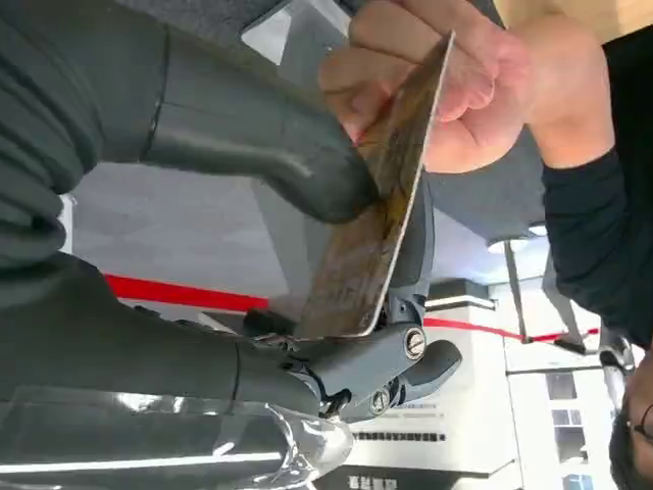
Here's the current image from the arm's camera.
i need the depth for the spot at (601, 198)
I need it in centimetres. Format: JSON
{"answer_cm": 55.4}
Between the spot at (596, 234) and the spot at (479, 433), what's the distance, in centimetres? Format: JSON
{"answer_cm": 520.6}
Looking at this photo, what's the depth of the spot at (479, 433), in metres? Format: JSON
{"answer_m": 5.049}
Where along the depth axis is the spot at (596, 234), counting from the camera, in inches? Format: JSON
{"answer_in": 22.8}
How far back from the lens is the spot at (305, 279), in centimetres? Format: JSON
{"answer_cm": 114.0}
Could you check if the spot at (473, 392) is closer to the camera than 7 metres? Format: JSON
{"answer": true}
